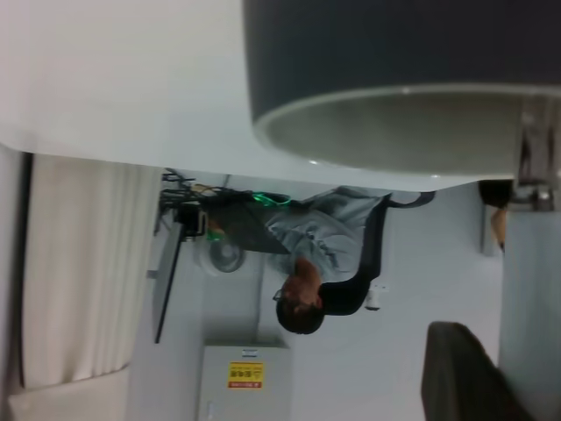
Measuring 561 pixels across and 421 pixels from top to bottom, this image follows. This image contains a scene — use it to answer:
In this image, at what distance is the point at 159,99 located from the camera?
42.5cm

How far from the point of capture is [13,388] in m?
0.73

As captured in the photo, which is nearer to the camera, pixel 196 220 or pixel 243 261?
pixel 196 220

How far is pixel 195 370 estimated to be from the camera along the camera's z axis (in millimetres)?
2612

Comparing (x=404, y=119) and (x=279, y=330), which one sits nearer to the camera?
(x=404, y=119)

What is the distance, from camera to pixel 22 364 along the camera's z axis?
0.72m

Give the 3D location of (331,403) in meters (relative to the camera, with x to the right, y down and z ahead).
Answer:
(0.282, 0.953, 2.715)

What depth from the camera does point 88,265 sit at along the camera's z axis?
2.349 ft

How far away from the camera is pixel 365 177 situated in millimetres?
718

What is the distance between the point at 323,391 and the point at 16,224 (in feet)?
7.45

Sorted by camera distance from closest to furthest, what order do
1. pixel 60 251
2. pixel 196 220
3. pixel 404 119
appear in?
1. pixel 404 119
2. pixel 60 251
3. pixel 196 220

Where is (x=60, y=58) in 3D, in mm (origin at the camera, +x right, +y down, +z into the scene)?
(-143, -104, 357)

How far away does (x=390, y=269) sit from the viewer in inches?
110.29

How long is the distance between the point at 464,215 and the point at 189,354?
161.5 cm

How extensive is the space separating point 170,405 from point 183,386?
4.23 inches

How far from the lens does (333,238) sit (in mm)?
1597

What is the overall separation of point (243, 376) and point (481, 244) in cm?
144.9

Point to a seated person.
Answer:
(307,272)
